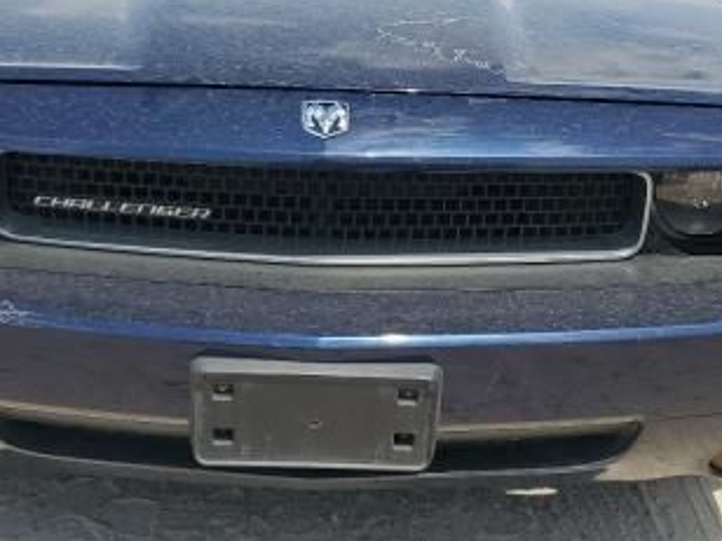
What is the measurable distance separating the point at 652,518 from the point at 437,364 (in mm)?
1026

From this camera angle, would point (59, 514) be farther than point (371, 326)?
Yes

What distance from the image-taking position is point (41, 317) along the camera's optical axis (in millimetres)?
1835

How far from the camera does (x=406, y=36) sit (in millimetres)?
2043

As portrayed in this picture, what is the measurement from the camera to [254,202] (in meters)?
1.92

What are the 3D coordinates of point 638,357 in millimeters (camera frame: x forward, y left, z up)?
(1907, -434, -134)

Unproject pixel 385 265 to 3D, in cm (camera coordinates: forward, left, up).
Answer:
(191, -4, 1)

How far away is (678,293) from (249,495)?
3.52 feet

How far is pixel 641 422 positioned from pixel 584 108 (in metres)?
0.52

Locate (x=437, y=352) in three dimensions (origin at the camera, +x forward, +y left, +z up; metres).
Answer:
(1.82, -0.11, -0.12)

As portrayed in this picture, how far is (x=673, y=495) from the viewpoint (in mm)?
2731

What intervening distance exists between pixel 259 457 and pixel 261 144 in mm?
480

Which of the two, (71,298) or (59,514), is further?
(59,514)

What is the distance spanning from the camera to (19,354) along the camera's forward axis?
6.11 feet

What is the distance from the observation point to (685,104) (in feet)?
6.37

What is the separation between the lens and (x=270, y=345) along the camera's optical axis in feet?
5.89

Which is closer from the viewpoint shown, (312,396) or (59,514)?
(312,396)

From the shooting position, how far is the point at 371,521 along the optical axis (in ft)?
8.34

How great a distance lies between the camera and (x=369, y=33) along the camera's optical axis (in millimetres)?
2036

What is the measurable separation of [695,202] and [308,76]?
693 mm

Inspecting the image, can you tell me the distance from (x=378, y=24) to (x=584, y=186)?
0.46 m
